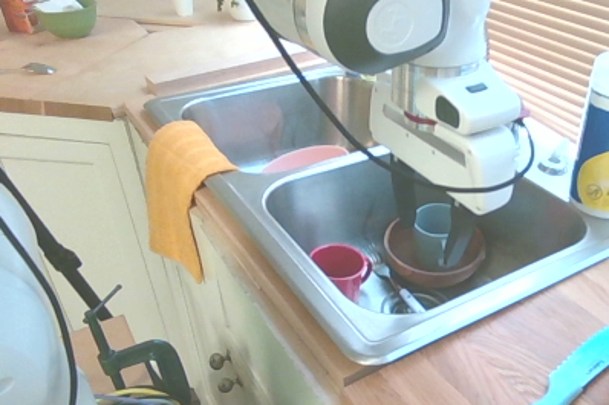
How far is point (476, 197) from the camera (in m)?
0.552
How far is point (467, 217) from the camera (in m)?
0.606
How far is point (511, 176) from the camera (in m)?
0.548
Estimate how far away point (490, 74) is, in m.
0.545
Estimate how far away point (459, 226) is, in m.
0.609
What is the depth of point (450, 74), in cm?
52.5
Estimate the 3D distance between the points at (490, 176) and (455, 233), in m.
0.098
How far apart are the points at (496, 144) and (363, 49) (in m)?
0.148
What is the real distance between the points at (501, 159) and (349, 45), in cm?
17.0
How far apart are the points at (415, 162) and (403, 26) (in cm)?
18.8
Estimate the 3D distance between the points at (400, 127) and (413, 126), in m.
0.023
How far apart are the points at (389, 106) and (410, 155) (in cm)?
5.8
